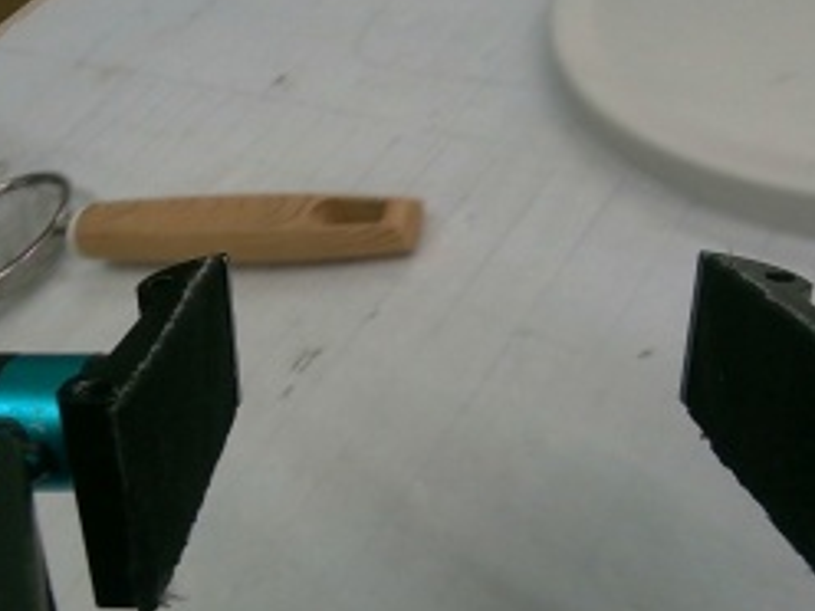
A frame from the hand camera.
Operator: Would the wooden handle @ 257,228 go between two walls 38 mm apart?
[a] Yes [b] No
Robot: [a] Yes
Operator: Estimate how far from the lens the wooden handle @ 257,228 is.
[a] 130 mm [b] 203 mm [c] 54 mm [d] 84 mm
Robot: [b] 203 mm
